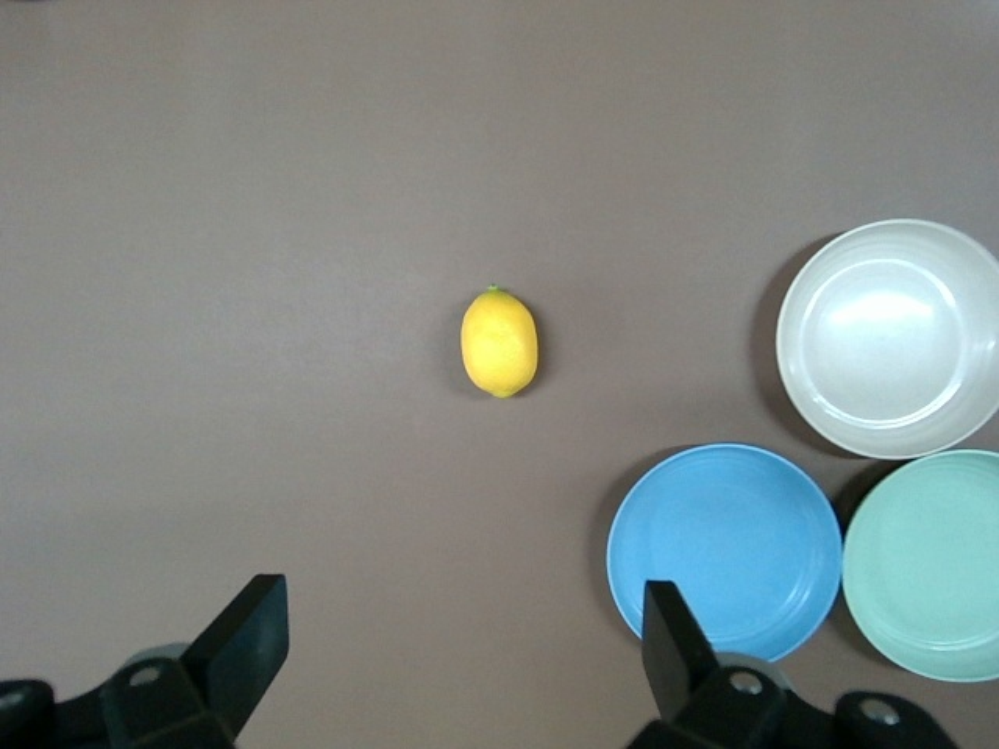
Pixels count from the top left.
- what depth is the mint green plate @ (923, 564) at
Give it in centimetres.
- 51.6 cm
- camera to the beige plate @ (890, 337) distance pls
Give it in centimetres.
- 51.1 cm
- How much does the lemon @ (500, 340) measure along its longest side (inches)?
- 3.6 in
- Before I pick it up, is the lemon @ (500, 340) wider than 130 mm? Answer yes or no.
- no
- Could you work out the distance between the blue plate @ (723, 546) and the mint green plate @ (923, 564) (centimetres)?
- 17.1 cm
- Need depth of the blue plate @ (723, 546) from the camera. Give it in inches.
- 20.7 in
